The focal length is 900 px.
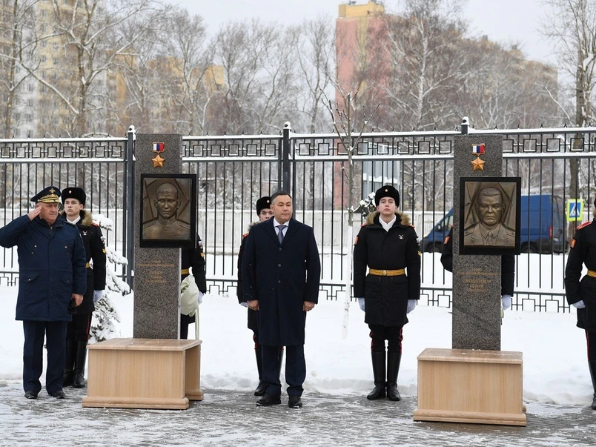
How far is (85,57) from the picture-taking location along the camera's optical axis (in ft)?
122

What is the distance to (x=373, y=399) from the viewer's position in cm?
772

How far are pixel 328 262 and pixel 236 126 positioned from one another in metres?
21.9

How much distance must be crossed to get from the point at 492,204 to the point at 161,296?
2.91m

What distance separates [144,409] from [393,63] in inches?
1093

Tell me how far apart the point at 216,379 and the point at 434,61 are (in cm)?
2620

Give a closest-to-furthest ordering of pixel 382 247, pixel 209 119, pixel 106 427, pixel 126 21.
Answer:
pixel 106 427
pixel 382 247
pixel 126 21
pixel 209 119

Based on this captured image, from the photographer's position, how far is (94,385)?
7343 millimetres

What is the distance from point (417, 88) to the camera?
32.7 m

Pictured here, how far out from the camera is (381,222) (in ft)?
26.0

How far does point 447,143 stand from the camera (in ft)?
61.8

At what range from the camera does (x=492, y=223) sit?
7170mm

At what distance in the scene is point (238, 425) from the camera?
6.63 meters

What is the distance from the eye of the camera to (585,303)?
745 centimetres

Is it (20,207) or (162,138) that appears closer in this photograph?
(162,138)

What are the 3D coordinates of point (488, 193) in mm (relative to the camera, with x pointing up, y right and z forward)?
(245, 1531, 7232)

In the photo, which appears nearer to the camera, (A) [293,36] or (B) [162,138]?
(B) [162,138]

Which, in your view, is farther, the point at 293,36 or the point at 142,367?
the point at 293,36

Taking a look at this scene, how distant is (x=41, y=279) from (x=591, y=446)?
14.8ft

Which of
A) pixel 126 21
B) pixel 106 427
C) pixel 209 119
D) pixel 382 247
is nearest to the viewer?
pixel 106 427

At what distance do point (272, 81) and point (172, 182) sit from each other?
116 feet

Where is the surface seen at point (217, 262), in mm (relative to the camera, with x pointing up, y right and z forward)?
(-869, -1814, 20293)

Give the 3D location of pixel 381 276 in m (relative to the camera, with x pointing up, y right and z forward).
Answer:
(-0.46, 0.72, 7.79)
